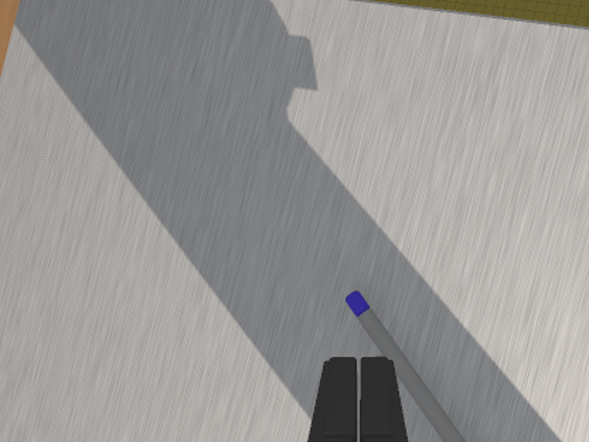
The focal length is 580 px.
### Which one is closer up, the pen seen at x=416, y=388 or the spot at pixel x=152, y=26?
Between the spot at pixel x=152, y=26 and the pen seen at x=416, y=388, the nearer to the camera turns out to be the pen seen at x=416, y=388.

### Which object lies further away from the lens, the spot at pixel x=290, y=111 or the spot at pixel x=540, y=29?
Seen from the camera, of the spot at pixel x=290, y=111 and the spot at pixel x=540, y=29 the further one is the spot at pixel x=290, y=111.

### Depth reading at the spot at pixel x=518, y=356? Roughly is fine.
In this image, the depth of the spot at pixel x=518, y=356 is roughly 24 cm.

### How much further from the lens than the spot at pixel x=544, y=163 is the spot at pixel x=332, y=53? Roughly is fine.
The front-to-back separation from the spot at pixel x=544, y=163 back to the spot at pixel x=332, y=53 is 5 cm.

